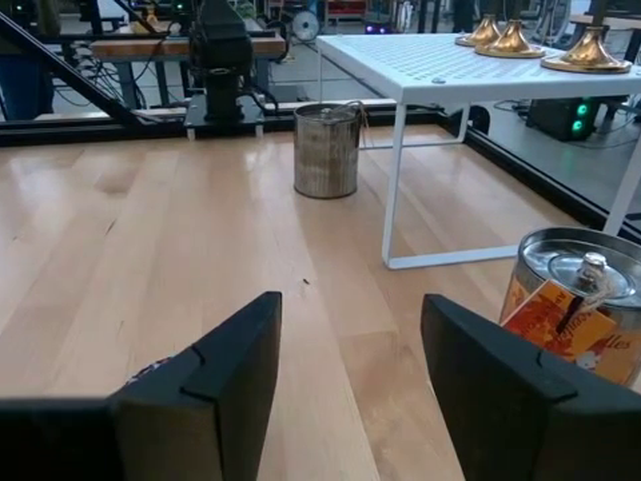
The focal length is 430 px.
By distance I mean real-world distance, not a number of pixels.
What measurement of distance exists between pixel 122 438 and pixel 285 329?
279mm

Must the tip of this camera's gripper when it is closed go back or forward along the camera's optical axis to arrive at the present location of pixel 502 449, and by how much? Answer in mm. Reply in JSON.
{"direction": "back", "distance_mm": 39}

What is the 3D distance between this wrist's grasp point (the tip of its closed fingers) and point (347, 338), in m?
0.199

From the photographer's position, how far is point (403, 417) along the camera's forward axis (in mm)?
247

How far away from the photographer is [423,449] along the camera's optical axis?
0.230 metres

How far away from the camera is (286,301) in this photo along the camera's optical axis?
33.6cm

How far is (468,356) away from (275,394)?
200 mm

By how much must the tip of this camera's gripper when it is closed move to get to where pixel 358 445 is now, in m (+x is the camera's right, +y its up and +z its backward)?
(0.011, -0.092, -0.123)

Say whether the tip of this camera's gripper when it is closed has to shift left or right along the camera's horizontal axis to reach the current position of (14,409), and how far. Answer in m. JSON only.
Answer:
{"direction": "left", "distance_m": 0.034}

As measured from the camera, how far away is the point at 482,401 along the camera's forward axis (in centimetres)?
7.6

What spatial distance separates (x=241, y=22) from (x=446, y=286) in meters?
0.502

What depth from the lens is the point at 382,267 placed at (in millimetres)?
377

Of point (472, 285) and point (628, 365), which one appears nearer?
point (628, 365)

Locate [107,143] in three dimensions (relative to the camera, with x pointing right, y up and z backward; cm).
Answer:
(-32.5, 14.8, -65.3)

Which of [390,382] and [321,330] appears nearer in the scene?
[390,382]

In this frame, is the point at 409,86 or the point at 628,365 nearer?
the point at 628,365

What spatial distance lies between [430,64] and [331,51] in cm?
15.5

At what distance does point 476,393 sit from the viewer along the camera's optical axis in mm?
79

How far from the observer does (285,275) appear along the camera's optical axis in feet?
1.195

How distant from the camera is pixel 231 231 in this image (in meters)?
0.429

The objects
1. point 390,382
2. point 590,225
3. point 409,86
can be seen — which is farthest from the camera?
point 590,225

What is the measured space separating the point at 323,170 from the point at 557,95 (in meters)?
0.235

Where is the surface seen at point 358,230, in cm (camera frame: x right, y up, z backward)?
(3.8, 1.0, -43.3)

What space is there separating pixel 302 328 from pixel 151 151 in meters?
0.437

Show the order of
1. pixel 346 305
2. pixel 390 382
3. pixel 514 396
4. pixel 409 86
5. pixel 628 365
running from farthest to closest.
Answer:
pixel 346 305, pixel 409 86, pixel 390 382, pixel 628 365, pixel 514 396

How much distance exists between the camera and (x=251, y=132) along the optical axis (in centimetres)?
69.7

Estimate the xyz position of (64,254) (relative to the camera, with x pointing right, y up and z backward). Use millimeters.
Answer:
(-234, -13, -391)
